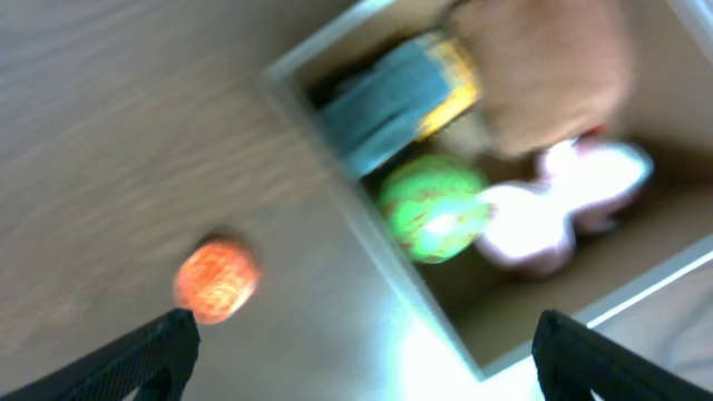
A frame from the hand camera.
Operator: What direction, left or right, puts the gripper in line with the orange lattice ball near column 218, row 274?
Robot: The answer is left.
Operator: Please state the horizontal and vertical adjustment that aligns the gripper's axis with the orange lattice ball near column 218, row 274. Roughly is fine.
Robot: You'd move 4 in to the left and 4 in down.
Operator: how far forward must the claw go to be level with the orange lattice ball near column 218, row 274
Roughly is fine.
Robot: About 5 in along the axis.
